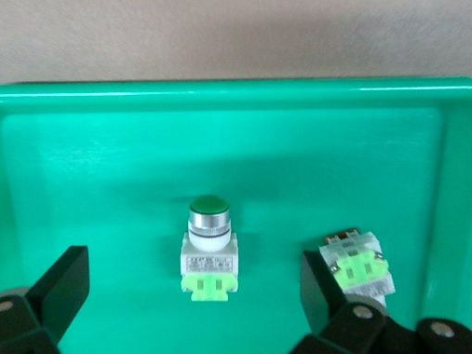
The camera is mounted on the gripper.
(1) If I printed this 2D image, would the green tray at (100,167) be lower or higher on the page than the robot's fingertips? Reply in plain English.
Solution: The green tray at (100,167) is higher in the 2D image.
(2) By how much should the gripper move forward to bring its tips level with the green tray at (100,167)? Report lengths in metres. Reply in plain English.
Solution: The forward offset of the green tray at (100,167) from the gripper's fingertips along the approach axis is 0.082 m.
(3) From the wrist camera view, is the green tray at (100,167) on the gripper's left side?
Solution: Yep
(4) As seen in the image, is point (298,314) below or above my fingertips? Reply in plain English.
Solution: In the image, point (298,314) is below the fingertips.
